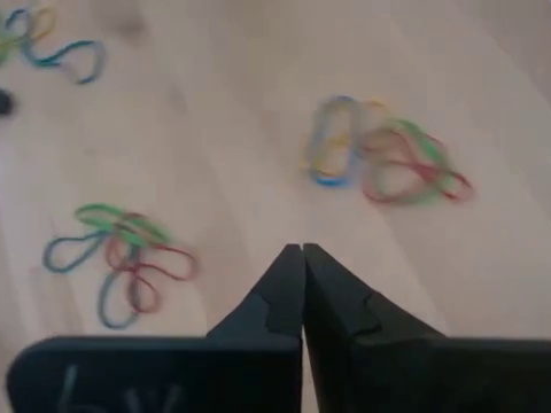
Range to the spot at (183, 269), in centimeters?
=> 27 cm
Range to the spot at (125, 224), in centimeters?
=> 29 cm
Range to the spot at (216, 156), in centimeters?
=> 29 cm
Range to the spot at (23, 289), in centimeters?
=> 29 cm
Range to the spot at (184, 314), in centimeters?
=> 26 cm
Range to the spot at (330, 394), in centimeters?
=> 8 cm
